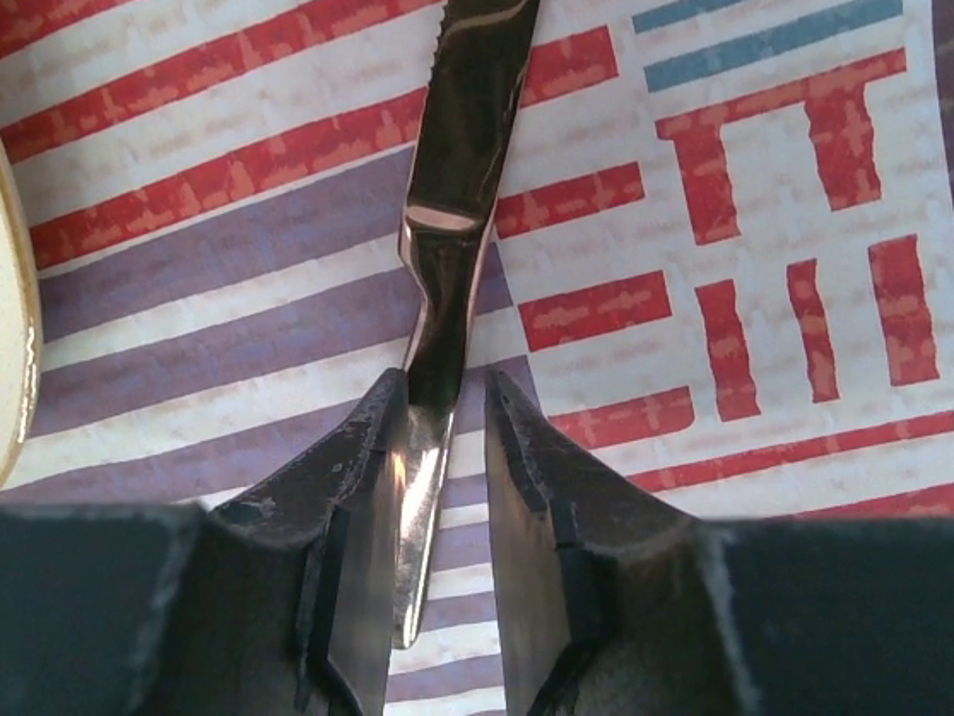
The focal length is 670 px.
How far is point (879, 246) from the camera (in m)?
0.134
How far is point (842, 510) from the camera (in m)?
0.149
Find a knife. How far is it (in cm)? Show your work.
Location: (479, 62)
Edges: (402, 256), (480, 271)
Size in the image = sqrt((480 - 402)**2 + (271 - 256)**2) = 79 px
Real size ~ 1.7 cm
Distance = focal length * real size / size in the image = 670 * 1.7 / 79 = 14.4 cm
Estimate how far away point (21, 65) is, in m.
0.153
